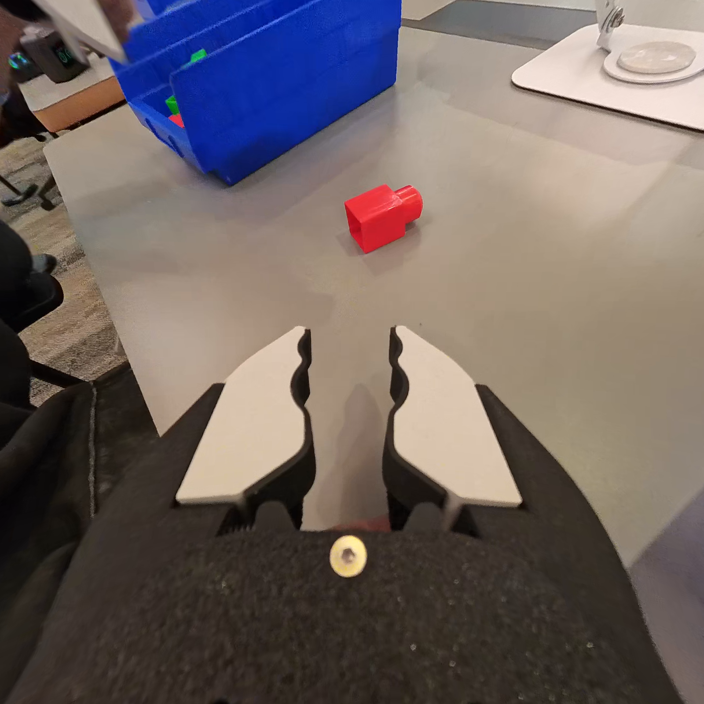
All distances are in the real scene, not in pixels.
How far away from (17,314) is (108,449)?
19.5 centimetres

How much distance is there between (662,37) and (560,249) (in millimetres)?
346

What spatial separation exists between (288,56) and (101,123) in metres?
0.43

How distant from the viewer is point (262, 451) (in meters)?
0.07

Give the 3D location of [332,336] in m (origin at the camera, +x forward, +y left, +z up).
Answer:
(0.215, 0.014, 0.011)

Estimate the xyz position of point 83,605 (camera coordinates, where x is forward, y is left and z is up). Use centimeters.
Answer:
(4.7, 4.3, -4.0)

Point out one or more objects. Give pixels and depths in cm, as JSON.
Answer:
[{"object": "grey table", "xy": [533, 266], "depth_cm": 21.4}, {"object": "blue bin", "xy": [274, 87], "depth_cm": 29.6}]

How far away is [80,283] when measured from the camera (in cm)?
148.9

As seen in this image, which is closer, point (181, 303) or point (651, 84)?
point (181, 303)

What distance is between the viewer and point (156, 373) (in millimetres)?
226

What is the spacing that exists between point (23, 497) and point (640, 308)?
443 millimetres

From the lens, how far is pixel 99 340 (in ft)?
4.15

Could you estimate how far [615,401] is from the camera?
16.2 cm

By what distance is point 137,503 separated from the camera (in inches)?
2.37

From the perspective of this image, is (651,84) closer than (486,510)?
No

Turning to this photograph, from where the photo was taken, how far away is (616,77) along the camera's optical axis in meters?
0.30

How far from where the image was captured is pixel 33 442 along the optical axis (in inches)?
9.57

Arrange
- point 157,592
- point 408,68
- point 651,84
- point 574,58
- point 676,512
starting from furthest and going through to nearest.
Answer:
1. point 408,68
2. point 574,58
3. point 651,84
4. point 676,512
5. point 157,592
